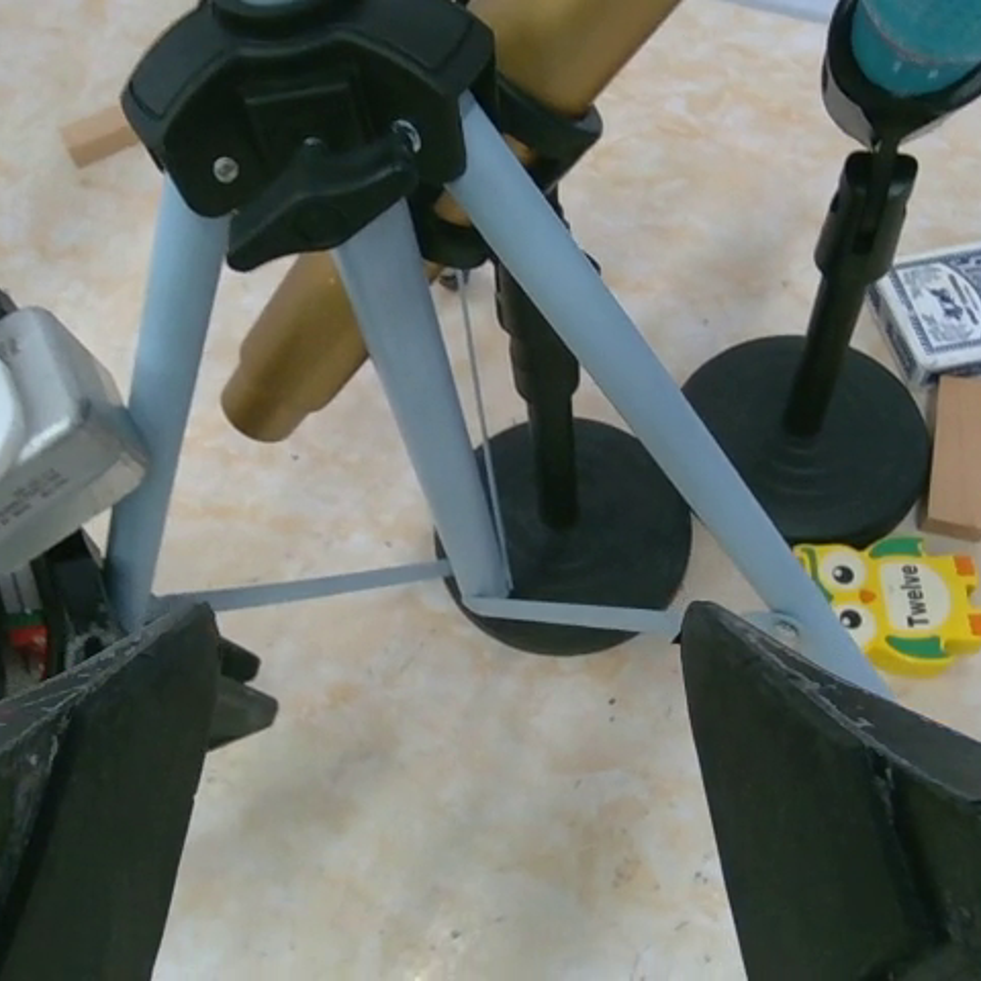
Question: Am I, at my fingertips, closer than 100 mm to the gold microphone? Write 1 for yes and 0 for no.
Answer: 0

